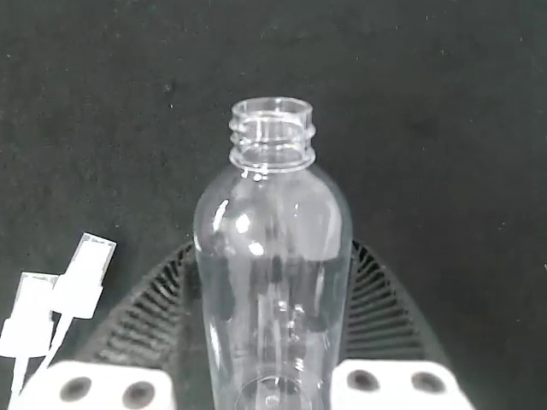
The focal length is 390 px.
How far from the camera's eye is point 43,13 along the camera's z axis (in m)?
0.248

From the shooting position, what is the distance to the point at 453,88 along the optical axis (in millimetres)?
229

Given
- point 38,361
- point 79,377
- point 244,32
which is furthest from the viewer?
point 244,32

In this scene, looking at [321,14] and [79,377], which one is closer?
[79,377]

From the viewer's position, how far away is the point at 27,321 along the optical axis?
7.75 inches

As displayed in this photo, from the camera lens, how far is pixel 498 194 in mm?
216

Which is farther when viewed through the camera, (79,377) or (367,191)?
(367,191)

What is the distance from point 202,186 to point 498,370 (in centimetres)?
18.4

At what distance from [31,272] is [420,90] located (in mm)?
244

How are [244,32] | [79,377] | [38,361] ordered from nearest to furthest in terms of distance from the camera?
[79,377]
[38,361]
[244,32]

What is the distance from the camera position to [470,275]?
0.682ft

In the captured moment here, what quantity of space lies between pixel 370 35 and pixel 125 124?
15.7cm

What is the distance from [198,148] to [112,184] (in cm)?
5.3

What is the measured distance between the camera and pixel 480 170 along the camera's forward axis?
0.219m

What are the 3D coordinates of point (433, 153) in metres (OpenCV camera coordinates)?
(0.094, -0.027, 0.222)

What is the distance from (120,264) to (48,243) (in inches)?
1.68

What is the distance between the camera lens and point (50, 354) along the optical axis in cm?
20.3

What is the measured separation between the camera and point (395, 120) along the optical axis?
0.226 meters

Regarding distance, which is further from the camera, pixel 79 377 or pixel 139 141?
pixel 139 141

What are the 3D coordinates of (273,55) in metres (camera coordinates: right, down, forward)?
(0.003, -0.089, 0.236)

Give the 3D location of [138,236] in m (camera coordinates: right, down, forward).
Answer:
(-0.072, 0.019, 0.216)

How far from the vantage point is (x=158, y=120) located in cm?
23.0
